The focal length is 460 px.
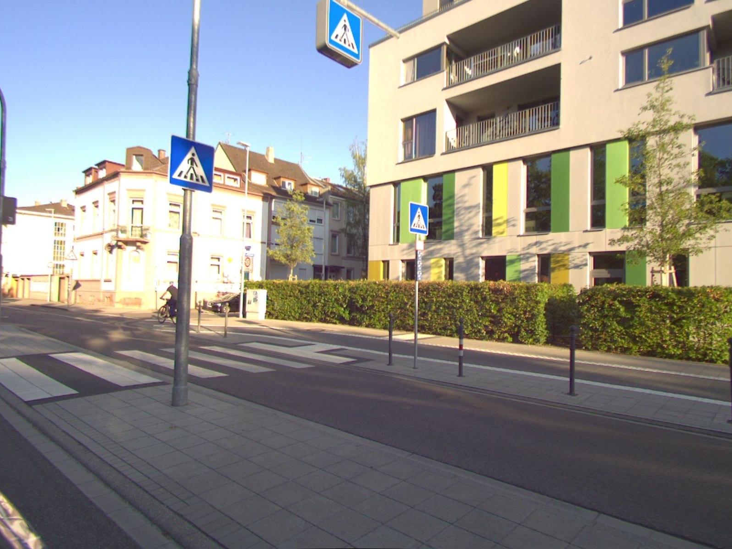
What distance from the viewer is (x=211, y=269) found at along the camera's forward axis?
1421 inches

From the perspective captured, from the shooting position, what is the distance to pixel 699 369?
371 inches

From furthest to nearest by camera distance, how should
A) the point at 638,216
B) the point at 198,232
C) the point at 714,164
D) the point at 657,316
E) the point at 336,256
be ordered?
the point at 336,256 → the point at 198,232 → the point at 714,164 → the point at 638,216 → the point at 657,316

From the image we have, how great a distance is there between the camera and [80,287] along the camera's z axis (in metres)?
37.4

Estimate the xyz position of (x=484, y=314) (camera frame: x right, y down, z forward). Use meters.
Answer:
(3.65, 1.18, 14.22)

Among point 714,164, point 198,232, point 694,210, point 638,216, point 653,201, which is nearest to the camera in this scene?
point 694,210

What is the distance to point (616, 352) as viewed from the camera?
11882mm

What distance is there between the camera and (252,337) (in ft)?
46.6

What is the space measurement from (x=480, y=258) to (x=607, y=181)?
210 inches

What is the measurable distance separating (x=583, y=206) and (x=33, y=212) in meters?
64.5

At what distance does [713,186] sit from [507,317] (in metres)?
7.40

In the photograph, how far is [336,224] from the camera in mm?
49933

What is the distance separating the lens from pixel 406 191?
21720 millimetres

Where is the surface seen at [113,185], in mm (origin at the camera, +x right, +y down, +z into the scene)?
(-18551, -6377, 33065)

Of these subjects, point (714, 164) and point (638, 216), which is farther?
point (714, 164)

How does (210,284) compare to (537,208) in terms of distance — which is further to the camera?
(210,284)

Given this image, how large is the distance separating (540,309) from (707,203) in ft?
15.9

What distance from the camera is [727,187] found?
1388 centimetres

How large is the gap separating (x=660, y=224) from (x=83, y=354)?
16.5 metres

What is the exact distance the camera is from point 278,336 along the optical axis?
14.7 m

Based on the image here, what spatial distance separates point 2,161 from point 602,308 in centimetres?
1467

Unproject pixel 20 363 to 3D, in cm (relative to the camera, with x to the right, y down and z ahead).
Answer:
(-628, 157, 816)

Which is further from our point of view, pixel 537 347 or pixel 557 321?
pixel 557 321
